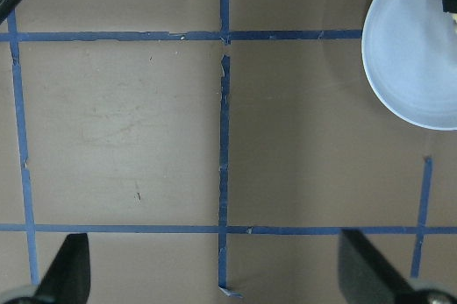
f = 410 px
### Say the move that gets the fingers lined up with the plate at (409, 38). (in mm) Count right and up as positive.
+236, +86

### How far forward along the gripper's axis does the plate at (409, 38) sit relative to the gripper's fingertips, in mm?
296

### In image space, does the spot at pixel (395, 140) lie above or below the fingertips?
above

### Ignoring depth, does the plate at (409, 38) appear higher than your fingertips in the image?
yes

